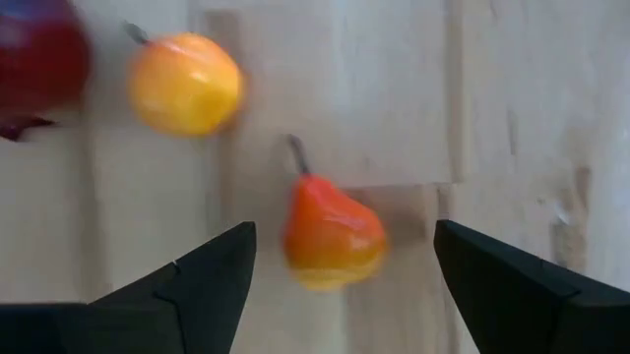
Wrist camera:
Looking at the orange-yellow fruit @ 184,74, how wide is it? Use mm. 31 mm
